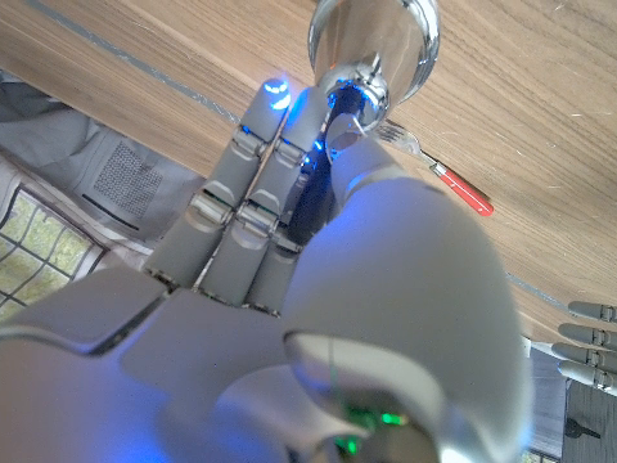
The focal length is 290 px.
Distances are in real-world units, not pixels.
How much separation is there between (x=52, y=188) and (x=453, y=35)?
0.649 metres

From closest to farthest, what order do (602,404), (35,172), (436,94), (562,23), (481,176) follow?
(562,23), (436,94), (481,176), (35,172), (602,404)

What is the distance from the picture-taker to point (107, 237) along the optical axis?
529 millimetres

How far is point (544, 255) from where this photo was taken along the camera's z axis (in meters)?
0.451

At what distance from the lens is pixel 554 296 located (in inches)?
21.78

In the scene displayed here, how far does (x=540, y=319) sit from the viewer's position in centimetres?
67.4

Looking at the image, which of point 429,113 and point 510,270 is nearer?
point 429,113

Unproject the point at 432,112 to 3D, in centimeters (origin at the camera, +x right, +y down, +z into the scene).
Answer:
(12.1, -10.8, 29.8)

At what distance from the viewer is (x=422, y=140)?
335mm

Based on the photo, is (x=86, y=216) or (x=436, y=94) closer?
(x=436, y=94)

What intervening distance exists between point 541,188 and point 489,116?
0.118 meters

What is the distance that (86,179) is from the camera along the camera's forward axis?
542 millimetres

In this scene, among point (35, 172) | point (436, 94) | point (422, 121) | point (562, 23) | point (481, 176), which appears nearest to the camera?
point (562, 23)

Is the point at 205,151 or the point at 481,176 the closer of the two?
the point at 481,176

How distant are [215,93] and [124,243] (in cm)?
35.0

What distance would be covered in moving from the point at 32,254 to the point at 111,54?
13.84 inches

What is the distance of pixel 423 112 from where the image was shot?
0.990 feet

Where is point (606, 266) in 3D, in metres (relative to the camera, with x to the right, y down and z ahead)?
(0.404, 0.046, 0.428)

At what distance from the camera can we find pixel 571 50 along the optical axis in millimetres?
222

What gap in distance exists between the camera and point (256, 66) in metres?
0.317

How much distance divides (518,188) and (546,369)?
2.593 feet

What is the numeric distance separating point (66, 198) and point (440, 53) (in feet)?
2.063

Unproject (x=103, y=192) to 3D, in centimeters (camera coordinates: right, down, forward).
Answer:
(-41.9, -7.4, 54.9)
